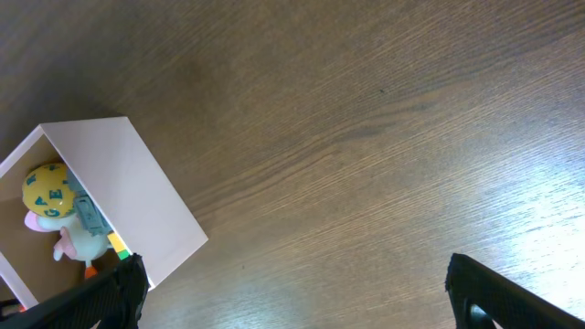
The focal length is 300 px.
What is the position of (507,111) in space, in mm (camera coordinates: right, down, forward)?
(197, -47, 266)

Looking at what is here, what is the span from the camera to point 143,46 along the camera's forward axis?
13.42 inches

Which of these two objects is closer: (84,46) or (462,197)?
(462,197)

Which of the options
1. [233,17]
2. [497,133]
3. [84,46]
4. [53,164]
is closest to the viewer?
[497,133]

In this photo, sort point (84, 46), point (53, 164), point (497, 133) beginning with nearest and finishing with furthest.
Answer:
point (497, 133)
point (53, 164)
point (84, 46)

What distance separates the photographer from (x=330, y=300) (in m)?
0.350

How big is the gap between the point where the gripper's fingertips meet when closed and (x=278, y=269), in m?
0.280

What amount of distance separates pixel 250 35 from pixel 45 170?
275 mm

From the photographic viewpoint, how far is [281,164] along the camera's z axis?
32.9 cm

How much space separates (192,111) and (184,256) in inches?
6.48

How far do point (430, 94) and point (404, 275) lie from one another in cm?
19.2

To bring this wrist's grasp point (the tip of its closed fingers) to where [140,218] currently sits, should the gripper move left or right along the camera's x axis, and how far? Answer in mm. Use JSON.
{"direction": "left", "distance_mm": 154}

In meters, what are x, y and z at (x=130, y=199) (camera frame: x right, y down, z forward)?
(-0.165, 0.038, 0.305)

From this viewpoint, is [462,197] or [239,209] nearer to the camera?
[462,197]

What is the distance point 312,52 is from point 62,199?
31.7 cm

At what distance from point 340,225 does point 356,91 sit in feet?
0.471

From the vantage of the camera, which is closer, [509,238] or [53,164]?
[509,238]

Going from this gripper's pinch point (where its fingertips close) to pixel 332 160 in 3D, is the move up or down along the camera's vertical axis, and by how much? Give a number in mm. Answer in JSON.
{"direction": "up", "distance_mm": 38}

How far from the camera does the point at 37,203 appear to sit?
1.059 ft

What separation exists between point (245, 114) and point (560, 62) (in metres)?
0.291

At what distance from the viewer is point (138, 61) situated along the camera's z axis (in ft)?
1.138

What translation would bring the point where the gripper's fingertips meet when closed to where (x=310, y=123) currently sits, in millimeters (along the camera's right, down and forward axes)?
(22, -76, 217)

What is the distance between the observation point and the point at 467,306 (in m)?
0.084

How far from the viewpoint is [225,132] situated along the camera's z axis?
33.8cm

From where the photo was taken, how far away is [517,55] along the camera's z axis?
255 millimetres

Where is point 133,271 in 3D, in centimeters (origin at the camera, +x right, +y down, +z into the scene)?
(-4.6, 3.2, 8.8)

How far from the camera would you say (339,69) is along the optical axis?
11.55 inches
